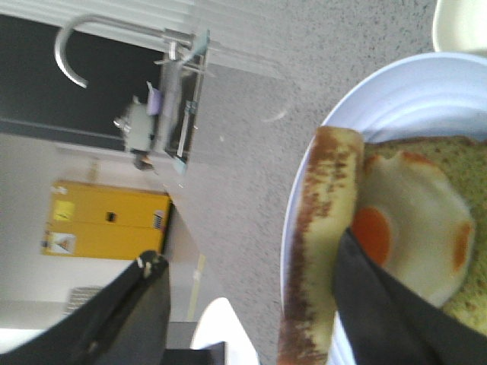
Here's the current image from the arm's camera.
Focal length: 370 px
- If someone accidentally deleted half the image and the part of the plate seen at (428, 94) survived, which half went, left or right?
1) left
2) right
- 1
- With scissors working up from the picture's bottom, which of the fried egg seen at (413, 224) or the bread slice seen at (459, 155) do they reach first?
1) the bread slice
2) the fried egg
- 2
